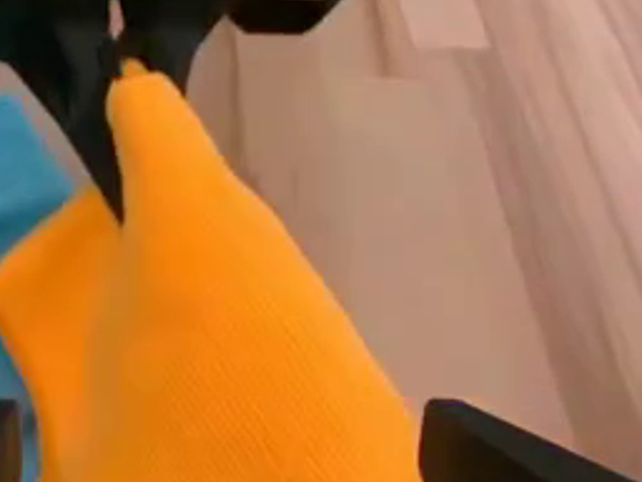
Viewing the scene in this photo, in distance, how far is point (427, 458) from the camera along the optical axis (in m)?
0.111

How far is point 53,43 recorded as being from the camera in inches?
9.05

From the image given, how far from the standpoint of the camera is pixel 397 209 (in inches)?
14.63

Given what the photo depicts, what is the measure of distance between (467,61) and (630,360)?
17.9cm

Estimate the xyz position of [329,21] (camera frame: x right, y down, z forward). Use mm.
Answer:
(3, -116, 449)

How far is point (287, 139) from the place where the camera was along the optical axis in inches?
15.20

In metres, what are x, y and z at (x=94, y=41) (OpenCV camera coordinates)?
(-0.065, -0.058, 0.231)

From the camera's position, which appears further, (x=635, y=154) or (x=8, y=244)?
(x=635, y=154)

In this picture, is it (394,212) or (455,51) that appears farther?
(455,51)

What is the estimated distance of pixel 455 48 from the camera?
45.2 cm

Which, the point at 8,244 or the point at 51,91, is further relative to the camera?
the point at 8,244

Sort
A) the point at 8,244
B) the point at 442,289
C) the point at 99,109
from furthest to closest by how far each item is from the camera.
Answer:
the point at 442,289 → the point at 8,244 → the point at 99,109

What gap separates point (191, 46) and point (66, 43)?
0.130ft

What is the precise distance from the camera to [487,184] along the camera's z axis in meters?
0.392

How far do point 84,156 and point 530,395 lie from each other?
19.2cm

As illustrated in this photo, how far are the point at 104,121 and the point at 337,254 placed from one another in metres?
0.144

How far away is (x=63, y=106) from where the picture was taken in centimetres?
23.5

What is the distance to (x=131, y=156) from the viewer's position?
20.2 cm

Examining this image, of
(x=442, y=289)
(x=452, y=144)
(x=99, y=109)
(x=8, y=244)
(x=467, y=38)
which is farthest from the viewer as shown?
(x=467, y=38)

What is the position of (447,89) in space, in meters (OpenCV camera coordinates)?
(0.060, -0.075, 0.430)

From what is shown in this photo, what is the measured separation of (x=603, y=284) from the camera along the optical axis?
36.7 centimetres

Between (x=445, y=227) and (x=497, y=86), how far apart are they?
0.104m

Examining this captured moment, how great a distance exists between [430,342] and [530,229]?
0.082 metres
